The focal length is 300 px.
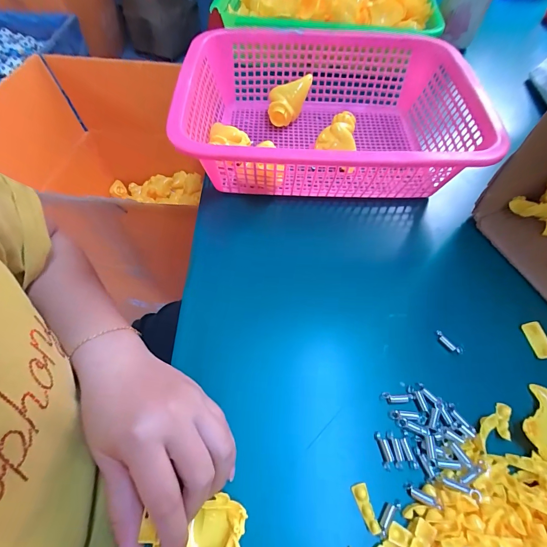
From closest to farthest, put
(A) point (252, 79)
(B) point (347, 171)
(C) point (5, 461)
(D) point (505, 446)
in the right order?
1. (C) point (5, 461)
2. (D) point (505, 446)
3. (B) point (347, 171)
4. (A) point (252, 79)

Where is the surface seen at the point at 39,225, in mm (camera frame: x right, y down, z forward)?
(-224, -45, 290)

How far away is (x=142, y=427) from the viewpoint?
0.19 m

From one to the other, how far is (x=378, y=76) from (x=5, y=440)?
57.7 cm

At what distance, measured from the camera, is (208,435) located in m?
0.21

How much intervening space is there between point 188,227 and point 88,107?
58.8cm

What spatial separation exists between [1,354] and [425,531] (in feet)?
0.98

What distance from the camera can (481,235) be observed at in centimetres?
35.9

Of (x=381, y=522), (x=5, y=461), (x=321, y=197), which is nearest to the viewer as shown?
(x=5, y=461)

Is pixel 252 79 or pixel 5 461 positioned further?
pixel 252 79

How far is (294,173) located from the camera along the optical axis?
329mm

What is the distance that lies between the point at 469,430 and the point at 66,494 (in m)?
0.30

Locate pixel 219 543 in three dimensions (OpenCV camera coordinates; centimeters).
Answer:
(-3.8, 18.9, 21.3)

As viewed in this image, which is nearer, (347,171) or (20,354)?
(20,354)

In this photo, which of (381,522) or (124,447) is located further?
(381,522)

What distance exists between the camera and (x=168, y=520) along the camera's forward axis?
0.590 ft

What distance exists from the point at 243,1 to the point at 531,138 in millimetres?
535

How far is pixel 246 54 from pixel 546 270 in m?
0.46

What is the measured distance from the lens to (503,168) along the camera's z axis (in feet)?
1.05

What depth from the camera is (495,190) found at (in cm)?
33.9

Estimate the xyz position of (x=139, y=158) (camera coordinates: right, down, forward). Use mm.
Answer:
(-388, -333, 877)

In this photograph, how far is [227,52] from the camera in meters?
0.42

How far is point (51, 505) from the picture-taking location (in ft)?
0.63
